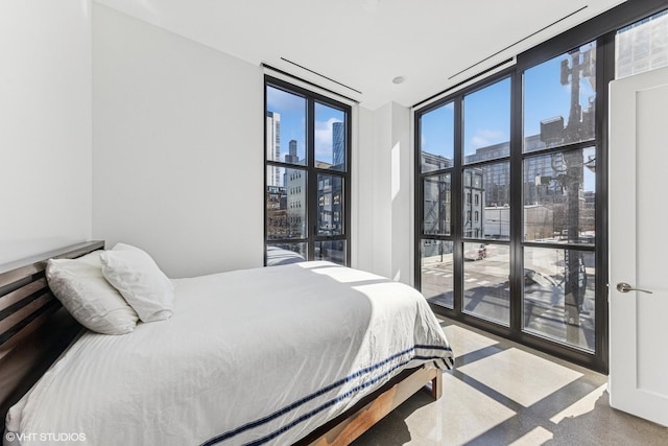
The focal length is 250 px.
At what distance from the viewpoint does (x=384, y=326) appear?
4.91 feet

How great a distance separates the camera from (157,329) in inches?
44.2

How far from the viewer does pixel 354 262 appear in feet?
12.3

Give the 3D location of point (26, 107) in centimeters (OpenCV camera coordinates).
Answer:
(-142, -53, 116)

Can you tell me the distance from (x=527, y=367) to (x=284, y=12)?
375cm

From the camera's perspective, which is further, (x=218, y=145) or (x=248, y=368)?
(x=218, y=145)

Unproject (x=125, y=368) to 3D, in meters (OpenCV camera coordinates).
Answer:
(-0.70, 0.49, 0.85)

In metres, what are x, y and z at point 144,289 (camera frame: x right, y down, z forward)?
(-0.93, 0.33, 1.23)

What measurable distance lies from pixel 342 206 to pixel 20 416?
10.7 feet

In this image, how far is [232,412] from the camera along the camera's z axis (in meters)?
0.94

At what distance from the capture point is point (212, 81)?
259 centimetres

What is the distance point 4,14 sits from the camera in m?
1.04

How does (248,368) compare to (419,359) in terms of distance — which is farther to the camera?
(419,359)

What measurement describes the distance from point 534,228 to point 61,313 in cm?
367

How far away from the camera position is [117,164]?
7.00 feet

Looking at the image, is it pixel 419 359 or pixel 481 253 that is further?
pixel 481 253

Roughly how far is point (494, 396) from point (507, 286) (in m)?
1.37

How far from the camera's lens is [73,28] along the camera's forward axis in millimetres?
1708

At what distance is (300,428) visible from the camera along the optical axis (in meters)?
1.12

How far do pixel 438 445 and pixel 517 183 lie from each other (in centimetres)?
253

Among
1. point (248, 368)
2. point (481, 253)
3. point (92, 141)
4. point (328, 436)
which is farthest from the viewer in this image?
point (481, 253)

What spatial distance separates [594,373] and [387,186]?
2.80 meters

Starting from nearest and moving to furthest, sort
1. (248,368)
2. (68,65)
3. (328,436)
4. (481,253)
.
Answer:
1. (248,368)
2. (328,436)
3. (68,65)
4. (481,253)
